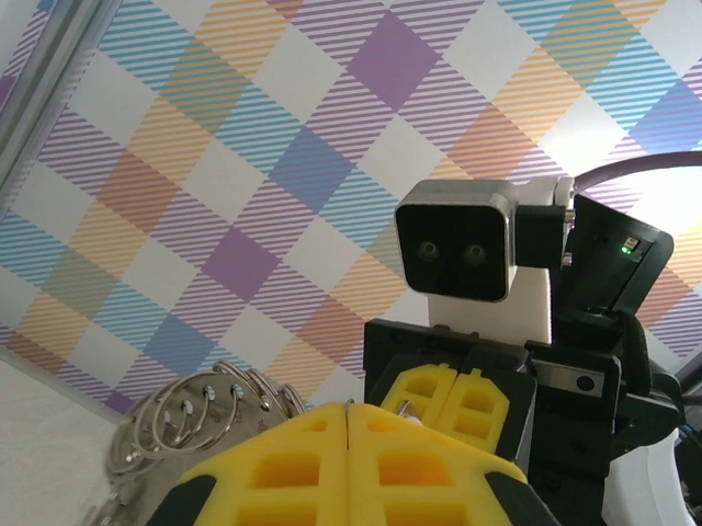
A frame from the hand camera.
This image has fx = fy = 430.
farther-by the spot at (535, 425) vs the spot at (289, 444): 3.7 inches
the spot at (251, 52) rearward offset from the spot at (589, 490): 15.3 inches
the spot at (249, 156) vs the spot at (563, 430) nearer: The spot at (563, 430)
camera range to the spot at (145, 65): 21.8 inches
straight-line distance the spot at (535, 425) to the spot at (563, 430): 0.4 inches
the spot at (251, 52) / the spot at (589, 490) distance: 22.4 inches
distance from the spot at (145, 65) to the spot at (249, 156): 6.8 inches
